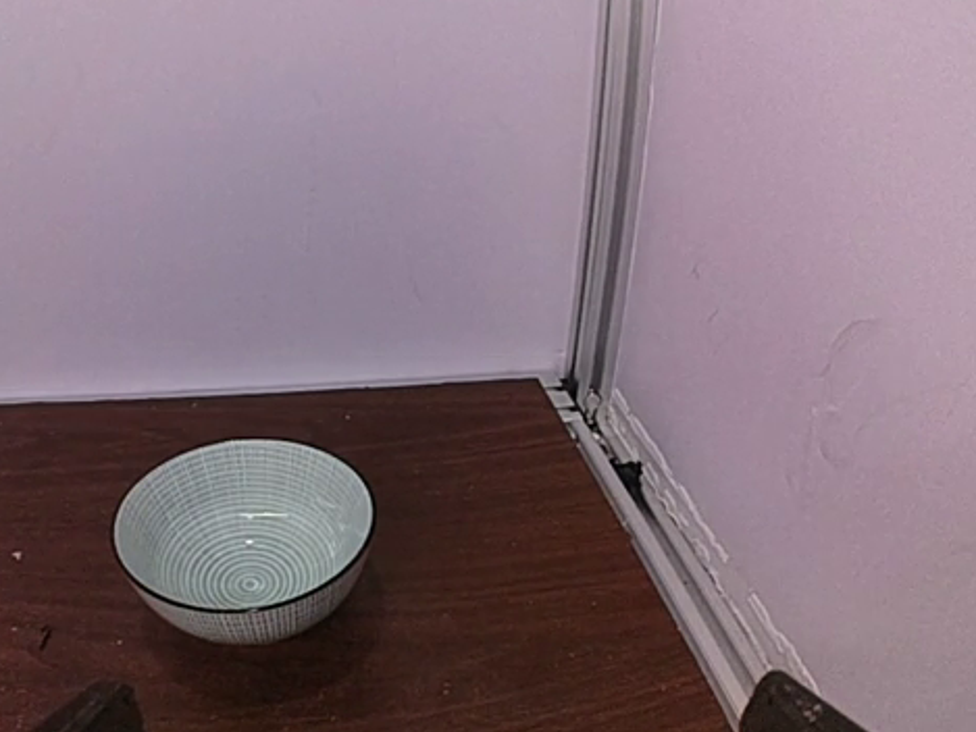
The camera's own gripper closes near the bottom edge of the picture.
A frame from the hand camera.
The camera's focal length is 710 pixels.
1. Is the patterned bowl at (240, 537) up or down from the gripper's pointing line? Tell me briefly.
Go down.
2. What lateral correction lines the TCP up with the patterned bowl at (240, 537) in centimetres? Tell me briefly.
Probably 9 centimeters left.
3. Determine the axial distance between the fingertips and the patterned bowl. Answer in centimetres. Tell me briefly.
About 19 centimeters.
